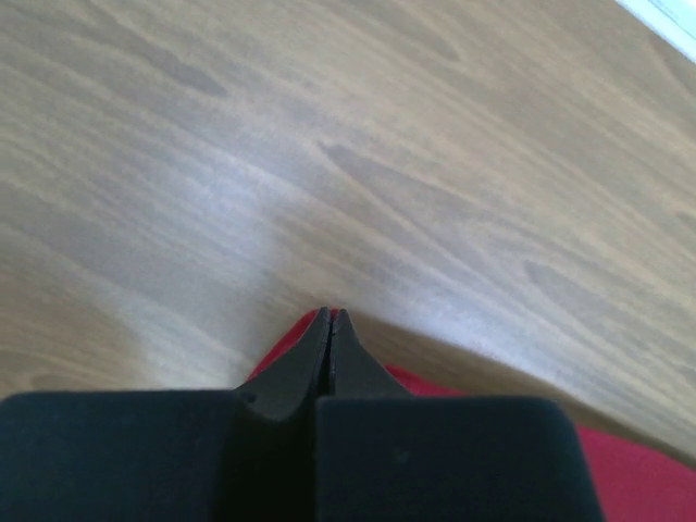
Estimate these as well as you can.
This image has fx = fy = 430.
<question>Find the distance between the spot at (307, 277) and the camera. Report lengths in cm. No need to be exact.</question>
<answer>21</answer>
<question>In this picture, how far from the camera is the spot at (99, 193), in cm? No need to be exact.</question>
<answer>20</answer>
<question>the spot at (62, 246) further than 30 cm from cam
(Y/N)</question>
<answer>N</answer>
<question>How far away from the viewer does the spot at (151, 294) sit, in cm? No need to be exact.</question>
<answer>20</answer>
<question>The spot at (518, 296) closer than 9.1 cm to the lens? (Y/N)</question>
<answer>N</answer>
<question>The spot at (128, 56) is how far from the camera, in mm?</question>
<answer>194</answer>
